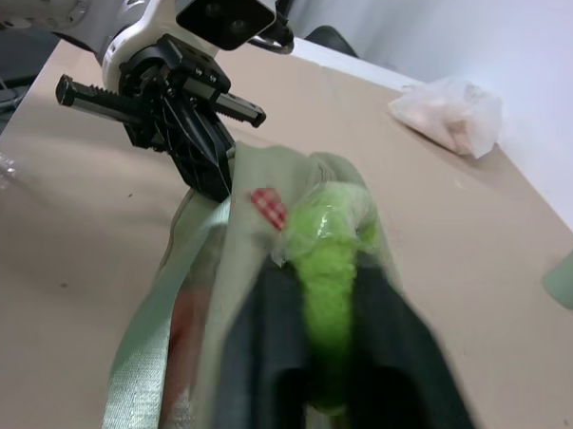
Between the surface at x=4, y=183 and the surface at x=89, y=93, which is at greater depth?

The surface at x=4, y=183.

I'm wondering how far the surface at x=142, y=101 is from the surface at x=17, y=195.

Approx. 144 millimeters.

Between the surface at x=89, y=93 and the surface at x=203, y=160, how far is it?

Approx. 61 millimeters.

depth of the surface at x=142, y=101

Approx. 199 millimeters.

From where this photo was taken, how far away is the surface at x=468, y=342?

Approx. 342 millimeters.

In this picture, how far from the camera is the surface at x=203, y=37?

Approx. 209 millimeters.

